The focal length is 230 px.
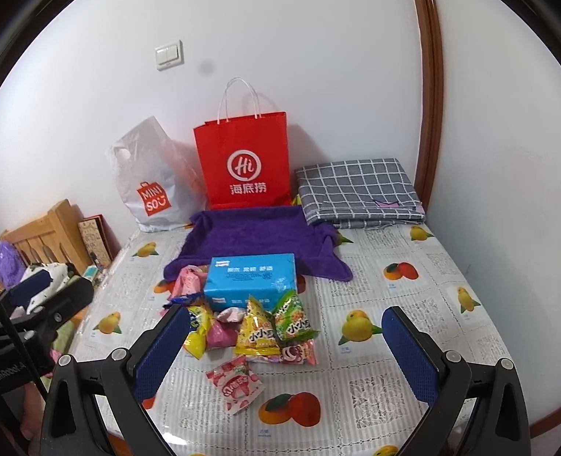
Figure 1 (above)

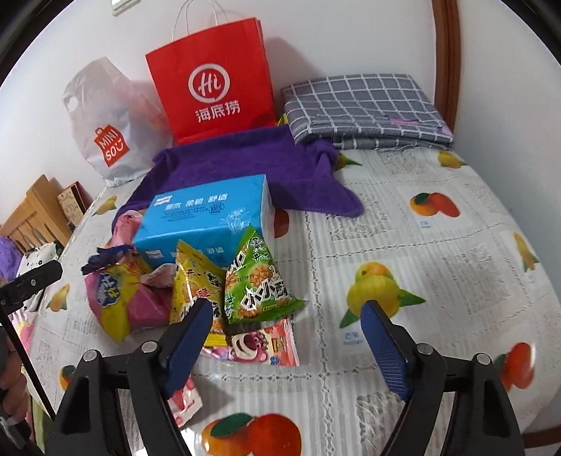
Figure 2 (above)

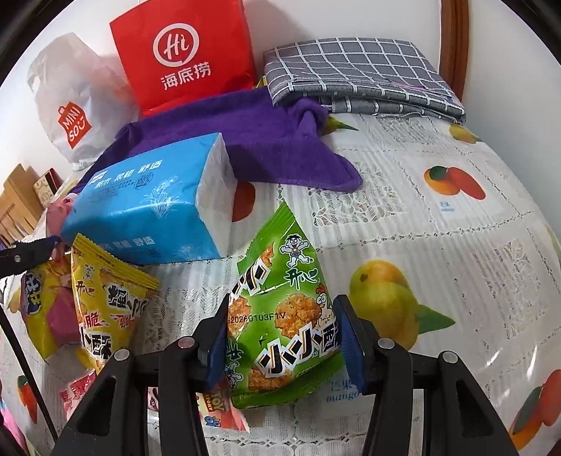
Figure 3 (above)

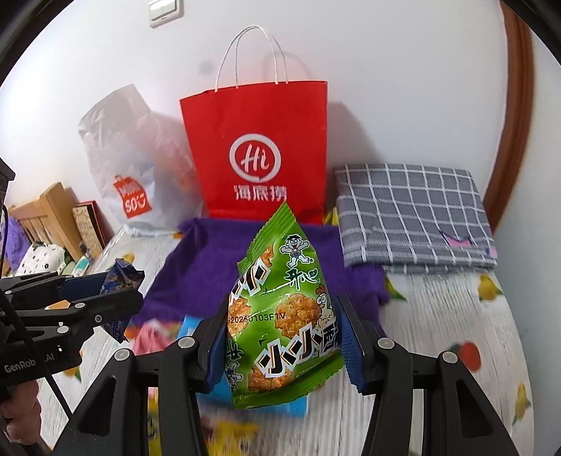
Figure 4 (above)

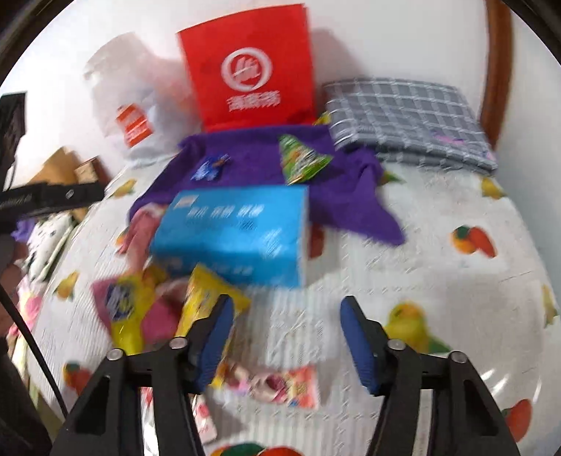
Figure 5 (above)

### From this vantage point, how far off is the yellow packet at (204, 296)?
About 6.2 inches

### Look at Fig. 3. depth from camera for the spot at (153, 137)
About 13.3 inches

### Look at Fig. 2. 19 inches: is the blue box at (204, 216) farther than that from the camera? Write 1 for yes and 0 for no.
0

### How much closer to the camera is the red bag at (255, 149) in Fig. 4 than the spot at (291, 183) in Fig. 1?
13.6 inches

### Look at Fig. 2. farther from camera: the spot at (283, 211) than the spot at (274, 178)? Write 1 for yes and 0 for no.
0

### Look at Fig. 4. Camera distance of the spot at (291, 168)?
About 13.8 inches

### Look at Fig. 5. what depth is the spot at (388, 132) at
About 12.1 inches

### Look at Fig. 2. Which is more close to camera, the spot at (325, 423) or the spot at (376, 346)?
The spot at (376, 346)

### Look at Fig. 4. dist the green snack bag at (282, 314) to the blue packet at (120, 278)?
About 5.0 inches

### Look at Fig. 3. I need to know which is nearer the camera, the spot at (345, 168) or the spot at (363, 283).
The spot at (363, 283)

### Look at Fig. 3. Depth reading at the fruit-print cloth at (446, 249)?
About 5.3 inches

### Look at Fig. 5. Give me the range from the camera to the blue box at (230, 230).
About 7.8 inches

